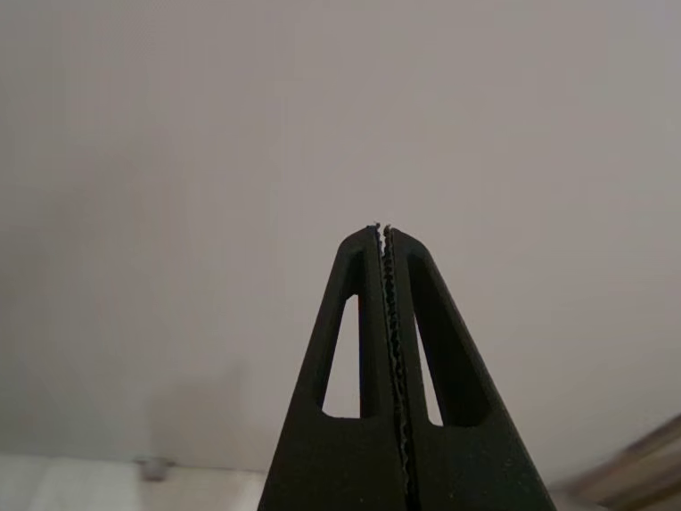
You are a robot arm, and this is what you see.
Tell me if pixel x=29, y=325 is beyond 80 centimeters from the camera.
no
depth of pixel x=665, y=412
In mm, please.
roughly 587 millimeters
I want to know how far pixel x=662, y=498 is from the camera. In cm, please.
roughly 74.7 centimeters
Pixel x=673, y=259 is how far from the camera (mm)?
roughly 384 millimeters
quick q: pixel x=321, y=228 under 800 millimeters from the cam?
yes
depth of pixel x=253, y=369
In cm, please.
roughly 56.8 centimeters
